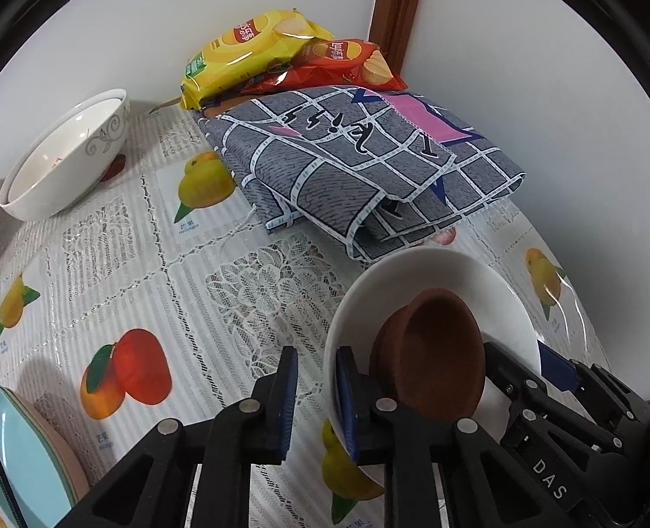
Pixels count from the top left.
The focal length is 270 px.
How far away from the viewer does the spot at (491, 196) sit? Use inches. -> 8.2 inches
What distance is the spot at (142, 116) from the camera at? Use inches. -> 10.6 inches
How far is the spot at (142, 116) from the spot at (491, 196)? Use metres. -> 0.439 metres
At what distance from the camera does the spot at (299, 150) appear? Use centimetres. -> 15.3 centimetres
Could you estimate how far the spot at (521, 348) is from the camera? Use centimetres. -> 11.5 centimetres
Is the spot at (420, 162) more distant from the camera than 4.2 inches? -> Yes
